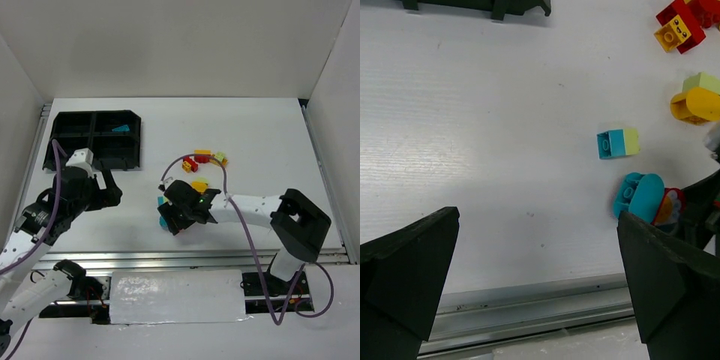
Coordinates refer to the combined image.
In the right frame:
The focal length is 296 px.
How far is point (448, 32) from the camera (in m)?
0.319
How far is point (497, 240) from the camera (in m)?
0.336
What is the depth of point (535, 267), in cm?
34.9
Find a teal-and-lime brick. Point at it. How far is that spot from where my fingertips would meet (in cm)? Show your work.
Where the fingertips would meet: pixel (535, 215), depth ≈ 14.9 cm
Teal-and-lime brick: pixel (618, 143), depth ≈ 34.6 cm
Forward = object depth − fingertip depth = 34.6 − 14.9 = 19.7 cm
Right of the fingertips ≈ 8.8 cm
Down from the fingertips ≈ -6.3 cm
Distance = √(forward² + right² + down²) = √(19.7² + 8.8² + (-6.3)²) = 22.5 cm
